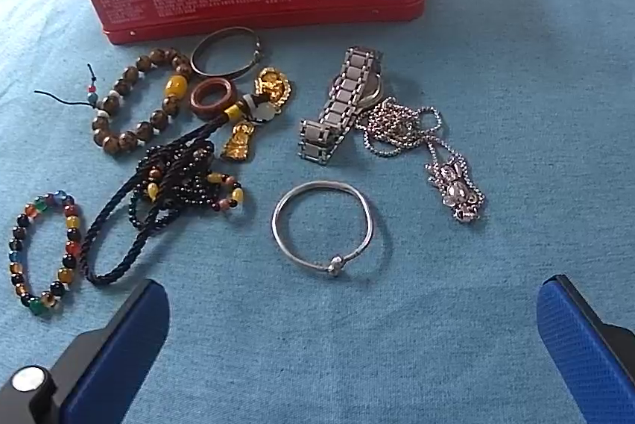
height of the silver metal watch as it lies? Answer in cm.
1.9 centimetres
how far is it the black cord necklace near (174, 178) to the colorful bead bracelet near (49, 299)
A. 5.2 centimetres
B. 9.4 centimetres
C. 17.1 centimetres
B
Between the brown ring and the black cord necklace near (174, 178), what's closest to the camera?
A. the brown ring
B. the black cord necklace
B
